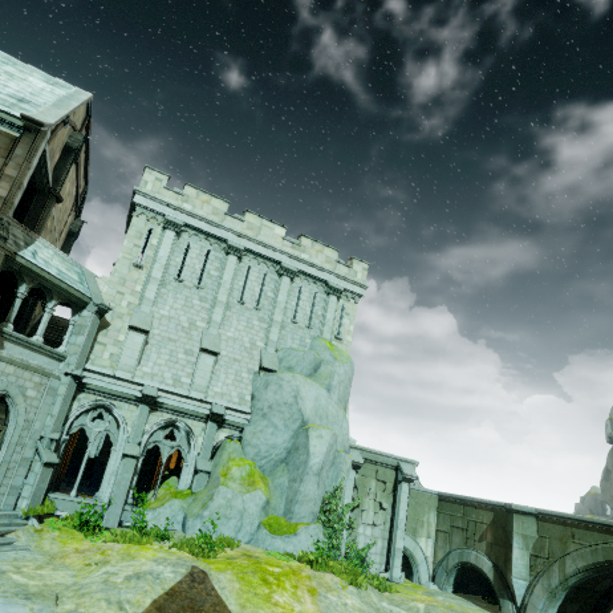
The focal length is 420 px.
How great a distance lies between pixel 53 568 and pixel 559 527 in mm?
19585

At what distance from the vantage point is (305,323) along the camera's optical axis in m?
23.7

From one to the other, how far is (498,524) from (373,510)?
5877 millimetres

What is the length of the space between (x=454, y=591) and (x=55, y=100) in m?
31.6

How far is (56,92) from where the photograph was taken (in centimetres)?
2055

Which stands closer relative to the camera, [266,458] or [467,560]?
[266,458]

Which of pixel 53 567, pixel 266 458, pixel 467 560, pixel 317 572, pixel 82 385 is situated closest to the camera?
pixel 53 567

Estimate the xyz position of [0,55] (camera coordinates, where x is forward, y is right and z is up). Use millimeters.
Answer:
(20645, -15364, 12527)

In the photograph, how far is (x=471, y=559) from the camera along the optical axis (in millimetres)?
21258

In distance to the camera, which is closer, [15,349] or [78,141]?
[15,349]

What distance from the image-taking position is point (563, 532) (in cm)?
1843

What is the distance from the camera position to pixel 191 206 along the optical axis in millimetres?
22008

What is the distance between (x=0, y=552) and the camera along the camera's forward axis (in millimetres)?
11870

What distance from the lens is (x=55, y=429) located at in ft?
51.7

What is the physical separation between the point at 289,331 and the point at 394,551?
12.5 metres

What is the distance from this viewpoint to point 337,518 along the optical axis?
61.1 feet

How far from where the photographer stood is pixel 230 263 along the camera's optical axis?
2215 cm

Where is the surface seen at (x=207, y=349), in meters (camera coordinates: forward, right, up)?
(19.62, -4.74, -2.08)

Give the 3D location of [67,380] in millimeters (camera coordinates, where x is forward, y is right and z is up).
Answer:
(16312, -9766, -3019)

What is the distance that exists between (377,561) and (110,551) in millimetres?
13844

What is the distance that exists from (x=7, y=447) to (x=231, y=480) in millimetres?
8614

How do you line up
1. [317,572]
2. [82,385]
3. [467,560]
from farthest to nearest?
[467,560], [82,385], [317,572]

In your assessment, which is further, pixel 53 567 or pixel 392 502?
pixel 392 502
